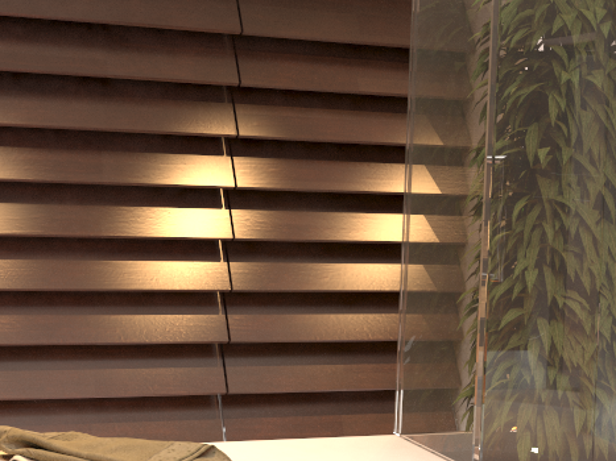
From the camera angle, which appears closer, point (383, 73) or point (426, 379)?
point (426, 379)

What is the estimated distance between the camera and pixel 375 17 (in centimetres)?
451

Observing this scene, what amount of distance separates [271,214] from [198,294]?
41 cm

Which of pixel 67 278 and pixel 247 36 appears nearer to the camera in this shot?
pixel 67 278

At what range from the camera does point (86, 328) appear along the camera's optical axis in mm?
4119

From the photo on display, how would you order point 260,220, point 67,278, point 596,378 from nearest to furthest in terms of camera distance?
1. point 596,378
2. point 67,278
3. point 260,220

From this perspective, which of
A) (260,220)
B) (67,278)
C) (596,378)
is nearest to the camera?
(596,378)

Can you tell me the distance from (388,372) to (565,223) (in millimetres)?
2191

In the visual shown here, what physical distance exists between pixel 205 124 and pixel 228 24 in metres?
0.38

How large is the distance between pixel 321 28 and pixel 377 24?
25cm

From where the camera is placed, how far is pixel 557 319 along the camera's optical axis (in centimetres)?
250

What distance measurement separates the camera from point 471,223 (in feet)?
8.08

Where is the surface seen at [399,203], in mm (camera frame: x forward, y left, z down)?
(4630, -356, -108)

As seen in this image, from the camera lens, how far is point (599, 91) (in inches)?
98.8

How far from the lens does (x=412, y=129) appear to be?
2708mm

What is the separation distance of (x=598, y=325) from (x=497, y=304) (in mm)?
252

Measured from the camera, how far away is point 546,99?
2.46m

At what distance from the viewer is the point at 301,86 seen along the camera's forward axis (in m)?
4.35

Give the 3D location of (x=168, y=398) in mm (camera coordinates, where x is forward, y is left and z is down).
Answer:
(4320, 517, 619)

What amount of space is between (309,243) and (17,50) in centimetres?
132

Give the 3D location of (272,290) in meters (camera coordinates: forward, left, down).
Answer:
(4.36, 0.13, 0.22)

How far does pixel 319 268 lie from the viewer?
4475 millimetres

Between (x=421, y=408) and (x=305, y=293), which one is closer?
(x=421, y=408)
